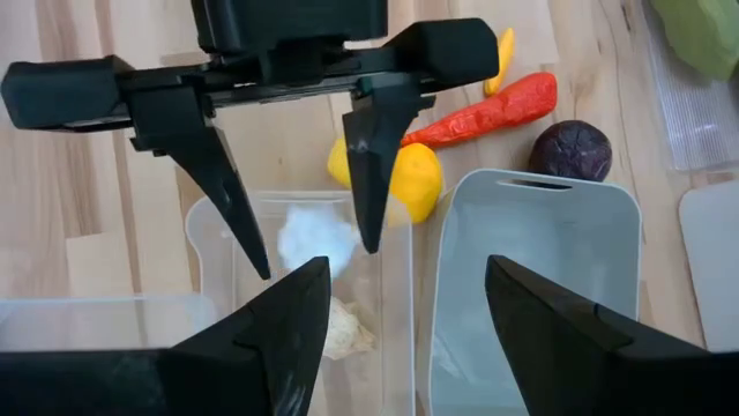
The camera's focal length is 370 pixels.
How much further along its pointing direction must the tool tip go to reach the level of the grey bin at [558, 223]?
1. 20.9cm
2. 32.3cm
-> 1
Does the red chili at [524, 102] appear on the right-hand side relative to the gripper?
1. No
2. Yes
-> 2
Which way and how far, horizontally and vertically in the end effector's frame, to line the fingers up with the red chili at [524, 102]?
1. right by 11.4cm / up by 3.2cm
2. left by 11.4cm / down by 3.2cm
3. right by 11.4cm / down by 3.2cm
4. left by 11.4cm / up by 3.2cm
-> 1
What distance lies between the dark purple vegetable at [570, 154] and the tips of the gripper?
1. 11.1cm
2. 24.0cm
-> 2
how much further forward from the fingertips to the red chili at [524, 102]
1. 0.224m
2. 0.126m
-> 1
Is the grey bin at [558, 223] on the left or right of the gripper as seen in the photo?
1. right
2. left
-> 1
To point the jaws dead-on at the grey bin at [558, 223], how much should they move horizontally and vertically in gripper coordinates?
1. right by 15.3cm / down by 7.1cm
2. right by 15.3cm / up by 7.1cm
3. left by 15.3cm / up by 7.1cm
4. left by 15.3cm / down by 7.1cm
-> 1
